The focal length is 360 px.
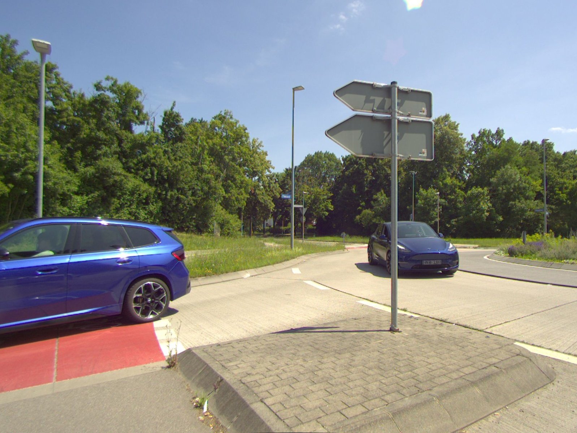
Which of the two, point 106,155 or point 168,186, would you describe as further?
point 168,186

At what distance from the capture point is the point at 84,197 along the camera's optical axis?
1927 centimetres

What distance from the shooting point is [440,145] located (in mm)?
52921

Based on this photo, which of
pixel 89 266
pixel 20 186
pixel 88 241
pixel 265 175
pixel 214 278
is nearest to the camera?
pixel 89 266

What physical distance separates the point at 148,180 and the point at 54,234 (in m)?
19.9

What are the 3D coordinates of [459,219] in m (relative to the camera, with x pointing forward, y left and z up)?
(48.34, -23.55, -0.45)

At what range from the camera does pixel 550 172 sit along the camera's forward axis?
53.4m

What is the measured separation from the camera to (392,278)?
369 inches

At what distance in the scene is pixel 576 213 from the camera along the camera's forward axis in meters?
49.3

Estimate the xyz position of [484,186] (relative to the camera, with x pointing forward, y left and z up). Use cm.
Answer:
(4862, -2724, 400)

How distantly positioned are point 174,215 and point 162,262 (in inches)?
821

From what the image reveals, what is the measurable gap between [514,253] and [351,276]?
26.1 feet

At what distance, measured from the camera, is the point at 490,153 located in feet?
163

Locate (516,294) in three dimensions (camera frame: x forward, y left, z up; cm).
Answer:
(698, -456, -150)

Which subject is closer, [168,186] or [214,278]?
[214,278]

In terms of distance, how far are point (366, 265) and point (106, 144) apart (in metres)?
18.5

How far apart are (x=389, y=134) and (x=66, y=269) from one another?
4.60 metres

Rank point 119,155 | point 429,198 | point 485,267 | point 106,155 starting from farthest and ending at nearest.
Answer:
point 429,198, point 119,155, point 106,155, point 485,267

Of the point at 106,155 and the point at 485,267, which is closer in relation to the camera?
the point at 485,267

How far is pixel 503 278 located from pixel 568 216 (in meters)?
55.4

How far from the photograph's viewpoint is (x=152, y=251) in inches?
234

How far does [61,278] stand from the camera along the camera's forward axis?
4744mm

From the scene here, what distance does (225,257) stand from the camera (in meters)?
13.0
